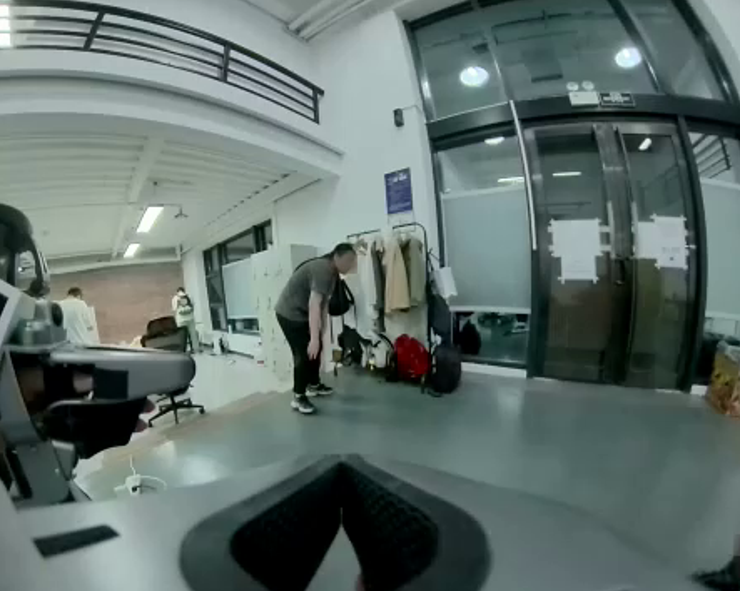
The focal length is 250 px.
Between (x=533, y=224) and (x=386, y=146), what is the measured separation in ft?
5.751

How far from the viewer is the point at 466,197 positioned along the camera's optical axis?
8.762ft

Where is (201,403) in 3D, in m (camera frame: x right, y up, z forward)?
(-2.092, -1.310, 2.536)

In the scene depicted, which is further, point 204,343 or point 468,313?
point 204,343

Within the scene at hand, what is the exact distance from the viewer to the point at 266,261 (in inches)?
130.63

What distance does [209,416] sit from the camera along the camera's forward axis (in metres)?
1.876

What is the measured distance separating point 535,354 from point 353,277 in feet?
7.064

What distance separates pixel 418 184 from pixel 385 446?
244.4 centimetres

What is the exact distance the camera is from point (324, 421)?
178.4 cm

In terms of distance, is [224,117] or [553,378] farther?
[553,378]

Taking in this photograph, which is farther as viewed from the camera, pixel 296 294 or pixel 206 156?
pixel 206 156

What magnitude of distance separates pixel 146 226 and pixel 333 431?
4.129 metres

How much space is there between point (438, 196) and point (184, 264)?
276.49 inches

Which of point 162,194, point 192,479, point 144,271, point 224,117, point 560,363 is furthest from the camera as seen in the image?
point 144,271

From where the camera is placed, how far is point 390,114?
2.663 meters

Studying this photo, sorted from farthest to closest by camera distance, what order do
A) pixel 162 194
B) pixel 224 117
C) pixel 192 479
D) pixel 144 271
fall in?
pixel 144 271 → pixel 162 194 → pixel 224 117 → pixel 192 479

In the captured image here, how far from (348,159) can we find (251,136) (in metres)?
1.294

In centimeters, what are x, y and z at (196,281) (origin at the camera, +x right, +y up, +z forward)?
(-470.4, 50.5, 597.4)

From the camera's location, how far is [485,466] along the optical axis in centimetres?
118.3

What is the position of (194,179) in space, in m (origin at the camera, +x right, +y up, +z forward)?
(-2.351, 1.687, 2.899)

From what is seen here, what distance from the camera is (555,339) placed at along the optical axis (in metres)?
2.247

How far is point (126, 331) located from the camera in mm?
4818

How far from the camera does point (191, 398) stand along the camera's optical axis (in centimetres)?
268.5
